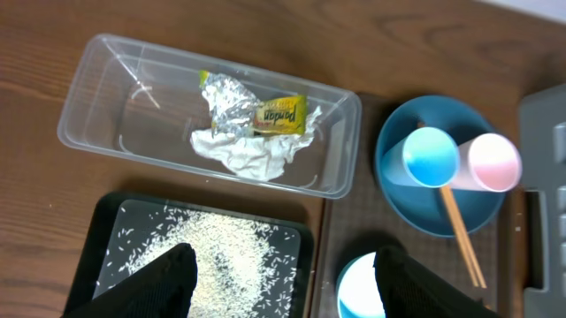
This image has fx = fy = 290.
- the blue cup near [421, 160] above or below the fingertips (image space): Above.
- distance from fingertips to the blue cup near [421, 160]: 35.8 cm.
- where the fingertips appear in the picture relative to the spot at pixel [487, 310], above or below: Above.
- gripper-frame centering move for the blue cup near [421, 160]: 18.9 cm to the right, then 10.4 cm down.
